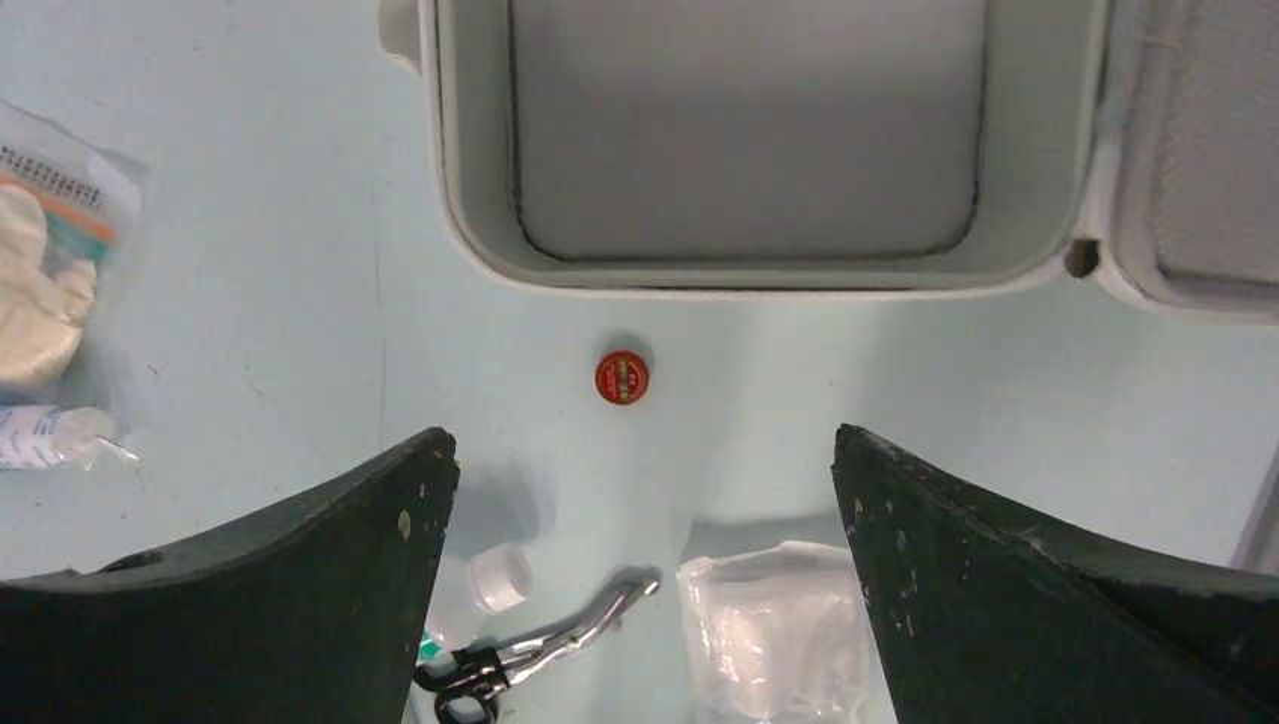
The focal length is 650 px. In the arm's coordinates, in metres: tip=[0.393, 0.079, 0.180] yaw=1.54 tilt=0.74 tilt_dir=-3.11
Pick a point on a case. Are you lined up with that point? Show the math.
Case: pixel (655, 169)
Going straight down, the gripper lands at: (662, 351)
Error right in the image ≈ -0.005 m
Error up in the image ≈ 0.084 m
Image right, in the arm's axes = (cos(yaw), sin(yaw)) = (cos(1.54), sin(1.54)) = (0.031, 1.000)
Image up, in the arm's axes = (-sin(yaw), cos(yaw)) = (-1.000, 0.031)
Move = error right × image right + error up × image up = -0.005 × (0.031, 1.000) + 0.084 × (-1.000, 0.031) = (-0.084, -0.002) m
New position = tip + move = (0.393, 0.079) + (-0.084, -0.002) = (0.309, 0.077) m
Distance to move = √((-0.084)² + (-0.002)²) = 0.084 m
Lined up (within 0.02 m)? 0.084 ≥ 0.02, so no
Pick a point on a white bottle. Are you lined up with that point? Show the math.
White bottle: pixel (481, 584)
Going straight down, the gripper lands at: (662, 351)
Error right in the image ≈ -0.084 m
Error up in the image ≈ -0.108 m
Image right, in the arm's axes = (cos(yaw), sin(yaw)) = (cos(1.54), sin(1.54)) = (0.031, 1.000)
Image up, in the arm's axes = (-sin(yaw), cos(yaw)) = (-1.000, 0.031)
Move = error right × image right + error up × image up = -0.084 × (0.031, 1.000) + (-0.108) × (-1.000, 0.031) = (0.105, -0.087) m
New position = tip + move = (0.393, 0.079) + (0.105, -0.087) = (0.498, -0.008) m
Distance to move = √(0.105² + (-0.087)²) = 0.136 m
Lined up (within 0.02 m)? 0.136 ≥ 0.02, so no
